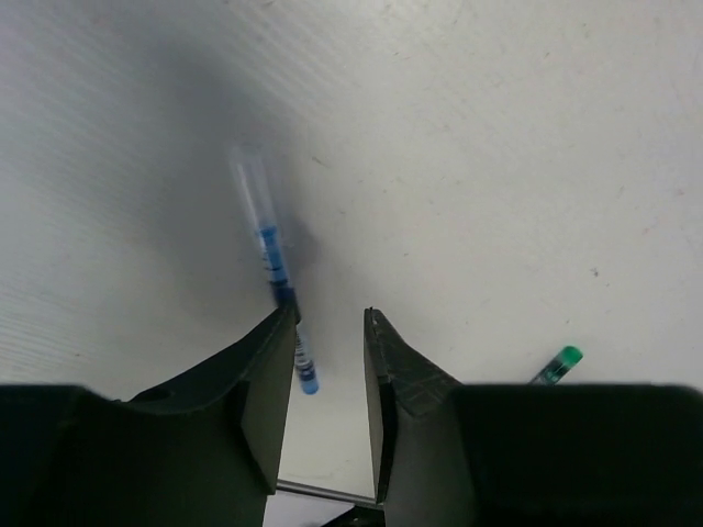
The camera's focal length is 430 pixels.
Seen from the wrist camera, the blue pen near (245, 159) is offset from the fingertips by 2.9 cm to the left.
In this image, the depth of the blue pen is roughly 15.2 cm.
